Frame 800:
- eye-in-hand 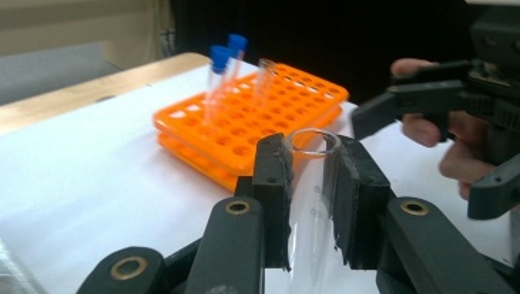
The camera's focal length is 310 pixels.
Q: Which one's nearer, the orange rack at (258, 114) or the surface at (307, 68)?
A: the orange rack at (258, 114)
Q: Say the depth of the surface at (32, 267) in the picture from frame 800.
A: around 22.4 centimeters
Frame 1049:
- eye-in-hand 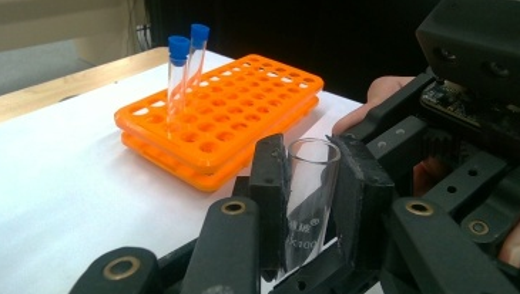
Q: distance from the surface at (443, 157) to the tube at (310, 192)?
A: around 7.2 centimeters
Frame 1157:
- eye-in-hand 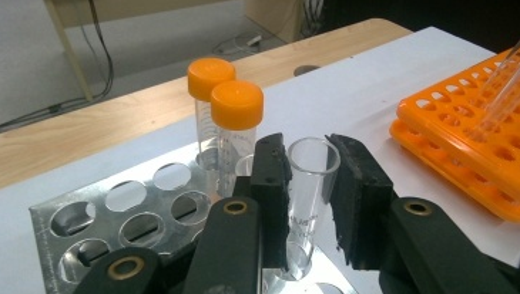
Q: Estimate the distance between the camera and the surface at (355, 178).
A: around 7.8 centimeters
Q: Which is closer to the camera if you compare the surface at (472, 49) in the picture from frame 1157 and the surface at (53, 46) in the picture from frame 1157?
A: the surface at (472, 49) in the picture from frame 1157
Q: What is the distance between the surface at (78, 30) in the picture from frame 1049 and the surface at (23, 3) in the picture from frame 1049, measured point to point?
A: around 23.9 centimeters
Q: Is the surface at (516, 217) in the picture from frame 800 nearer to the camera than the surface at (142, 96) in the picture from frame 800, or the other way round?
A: the surface at (516, 217) in the picture from frame 800
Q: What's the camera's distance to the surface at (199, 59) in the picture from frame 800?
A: around 63.0 centimeters
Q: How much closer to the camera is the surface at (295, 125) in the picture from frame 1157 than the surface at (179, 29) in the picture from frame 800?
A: 110.1 centimeters
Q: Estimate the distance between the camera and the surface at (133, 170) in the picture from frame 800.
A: around 32.0 centimeters
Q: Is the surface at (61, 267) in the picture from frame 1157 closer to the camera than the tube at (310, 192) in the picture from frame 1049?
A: nope
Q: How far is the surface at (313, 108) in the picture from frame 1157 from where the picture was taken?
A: around 32.7 centimeters
